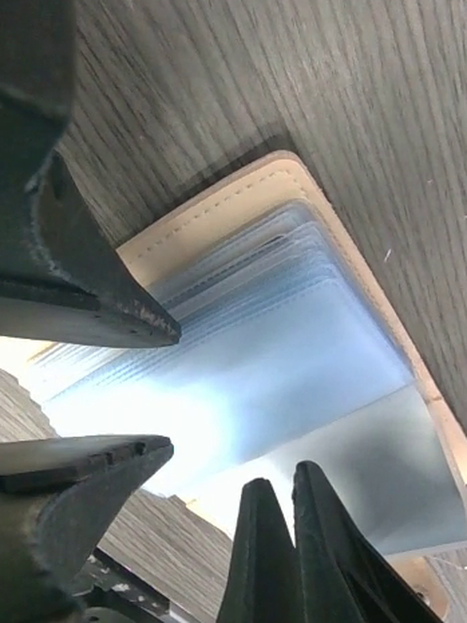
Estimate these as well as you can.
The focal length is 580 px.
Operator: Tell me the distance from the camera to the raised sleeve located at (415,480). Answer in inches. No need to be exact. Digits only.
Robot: 8
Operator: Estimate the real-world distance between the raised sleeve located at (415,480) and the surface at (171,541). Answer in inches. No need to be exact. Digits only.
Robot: 4
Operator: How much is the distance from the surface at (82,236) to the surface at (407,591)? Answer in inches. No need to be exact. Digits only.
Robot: 5
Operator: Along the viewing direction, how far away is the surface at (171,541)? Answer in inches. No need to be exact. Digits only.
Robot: 10
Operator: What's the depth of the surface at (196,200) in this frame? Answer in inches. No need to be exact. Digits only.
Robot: 6
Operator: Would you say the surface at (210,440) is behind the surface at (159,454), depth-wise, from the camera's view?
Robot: yes
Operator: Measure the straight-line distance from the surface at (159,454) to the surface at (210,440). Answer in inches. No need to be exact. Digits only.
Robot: 2
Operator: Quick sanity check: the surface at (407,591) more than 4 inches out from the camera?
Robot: yes
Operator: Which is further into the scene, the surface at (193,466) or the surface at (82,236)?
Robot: surface at (193,466)
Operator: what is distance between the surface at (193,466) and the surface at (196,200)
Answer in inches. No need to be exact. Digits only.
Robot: 3
